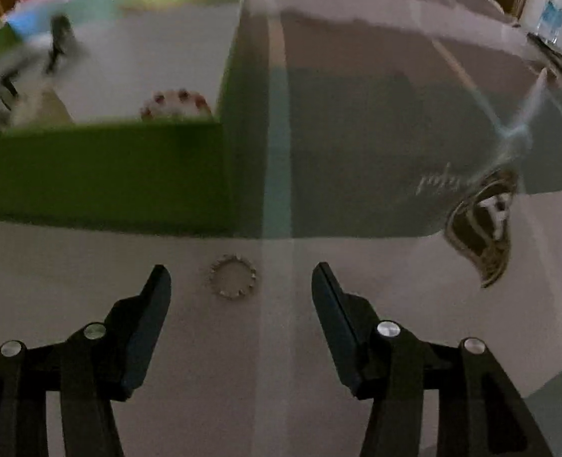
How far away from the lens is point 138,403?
0.360 feet

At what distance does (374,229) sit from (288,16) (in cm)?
26.9

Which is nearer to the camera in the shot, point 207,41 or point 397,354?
point 397,354

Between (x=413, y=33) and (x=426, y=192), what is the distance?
0.26 metres

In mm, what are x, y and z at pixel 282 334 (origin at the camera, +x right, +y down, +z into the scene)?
(2, 47, 133)

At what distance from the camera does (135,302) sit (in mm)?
88

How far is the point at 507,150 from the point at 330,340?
20.6 cm

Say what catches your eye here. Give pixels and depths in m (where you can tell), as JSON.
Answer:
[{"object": "small beaded ring", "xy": [233, 276]}, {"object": "box", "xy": [87, 177], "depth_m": 0.111}]

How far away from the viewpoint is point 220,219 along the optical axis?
14.2 centimetres

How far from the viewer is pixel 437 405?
11.6cm

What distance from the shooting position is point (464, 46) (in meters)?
0.30

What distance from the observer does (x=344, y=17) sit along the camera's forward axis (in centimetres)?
29.9

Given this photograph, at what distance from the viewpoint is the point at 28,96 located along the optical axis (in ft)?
0.38

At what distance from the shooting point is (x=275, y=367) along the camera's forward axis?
0.12m

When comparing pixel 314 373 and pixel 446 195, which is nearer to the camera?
pixel 314 373

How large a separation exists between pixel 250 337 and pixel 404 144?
0.16 m

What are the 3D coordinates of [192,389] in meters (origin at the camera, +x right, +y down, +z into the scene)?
(-0.036, 0.071, 0.117)

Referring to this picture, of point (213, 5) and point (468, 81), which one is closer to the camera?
point (213, 5)
